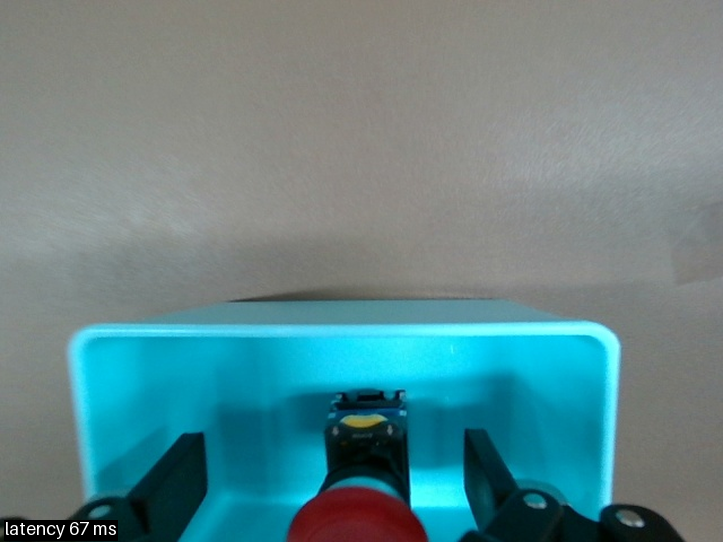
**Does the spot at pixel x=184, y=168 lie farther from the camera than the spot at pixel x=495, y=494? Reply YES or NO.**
YES.

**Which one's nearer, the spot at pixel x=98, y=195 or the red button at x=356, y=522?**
The red button at x=356, y=522.

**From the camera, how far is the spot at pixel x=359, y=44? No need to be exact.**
172 mm.

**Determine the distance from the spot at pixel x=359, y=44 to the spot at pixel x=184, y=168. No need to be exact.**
88 mm.

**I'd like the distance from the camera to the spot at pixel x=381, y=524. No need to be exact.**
112 mm.

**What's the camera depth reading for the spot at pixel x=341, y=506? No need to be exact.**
116 mm.

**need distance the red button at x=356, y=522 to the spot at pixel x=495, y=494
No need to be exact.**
37 mm.

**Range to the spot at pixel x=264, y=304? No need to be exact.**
179 mm.

